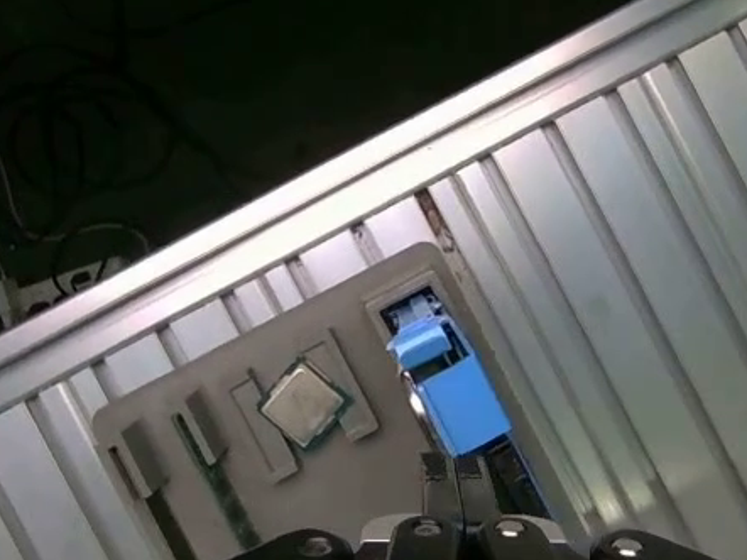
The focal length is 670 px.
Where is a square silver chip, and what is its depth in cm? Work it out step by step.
Position in the image: (303, 405)
Edges: (277, 381), (330, 428)
Apparent span = sqrt((330 - 277)^2 + (428 - 381)^2) = 71 px
Real span ≈ 3.7 cm
Depth = focal length * real span / apparent span = 670 * 3.7 / 71 = 34.9 cm
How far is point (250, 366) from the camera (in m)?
0.35
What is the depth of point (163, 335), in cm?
36.4
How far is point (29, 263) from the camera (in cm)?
117.3
